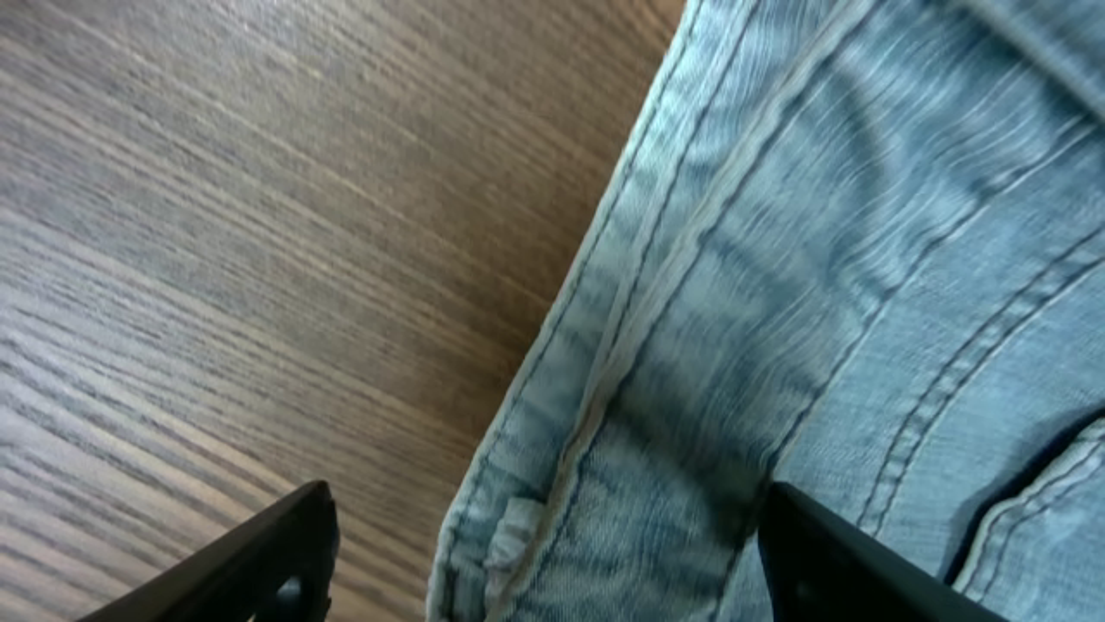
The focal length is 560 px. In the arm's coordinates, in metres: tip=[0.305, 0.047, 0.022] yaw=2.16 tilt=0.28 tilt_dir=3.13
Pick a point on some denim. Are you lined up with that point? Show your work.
Denim: at (822, 329)
Spot straight below the gripper: (526, 427)
Gap right in the image ≈ 0.068 m
Gap up in the image ≈ 0.022 m
Image right, in the arm's axes = (cos(yaw), sin(yaw)) = (cos(2.16), sin(2.16)) = (-0.556, 0.831)
Image up, in the arm's axes = (-sin(yaw), cos(yaw)) = (-0.831, -0.556)
Move = gap right × image right + gap up × image up = 0.068 × (-0.556, 0.831) + 0.022 × (-0.831, -0.556) = (-0.056, 0.044) m
Goal = tip + move = (0.305, 0.047) + (-0.056, 0.044) = (0.249, 0.091) m
Length of the move = √((-0.056)² + 0.044²) = 0.071 m
Lined up (within 0.02 m)? 0.071 ≥ 0.02, so no
